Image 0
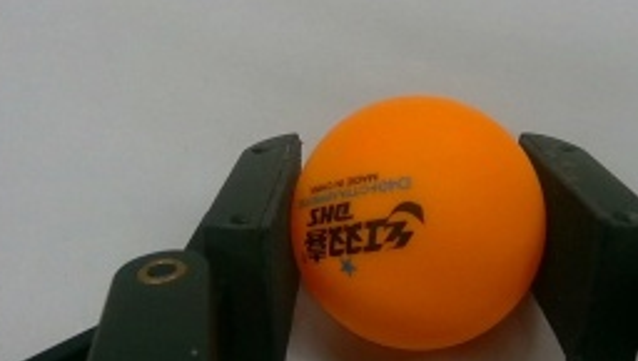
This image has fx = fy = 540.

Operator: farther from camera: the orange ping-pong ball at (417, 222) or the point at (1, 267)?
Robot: The point at (1, 267)
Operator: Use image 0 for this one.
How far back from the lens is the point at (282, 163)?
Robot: 91 millimetres
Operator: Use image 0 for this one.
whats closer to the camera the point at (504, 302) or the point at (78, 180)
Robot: The point at (504, 302)
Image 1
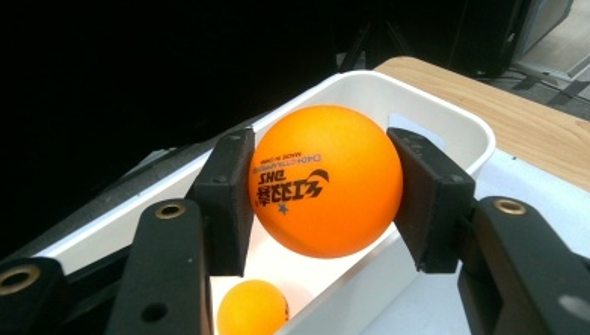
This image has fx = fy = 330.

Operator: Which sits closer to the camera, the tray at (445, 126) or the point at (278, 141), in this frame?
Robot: The point at (278, 141)
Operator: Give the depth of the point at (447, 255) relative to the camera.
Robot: 79 millimetres
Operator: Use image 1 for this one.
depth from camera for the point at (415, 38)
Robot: 1235 millimetres
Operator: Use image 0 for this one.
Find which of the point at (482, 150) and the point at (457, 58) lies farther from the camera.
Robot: The point at (457, 58)
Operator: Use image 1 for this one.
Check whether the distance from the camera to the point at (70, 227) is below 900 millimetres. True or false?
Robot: False
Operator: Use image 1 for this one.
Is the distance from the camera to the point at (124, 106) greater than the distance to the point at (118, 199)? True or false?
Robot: False
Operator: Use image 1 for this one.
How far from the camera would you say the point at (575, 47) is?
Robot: 1453 millimetres
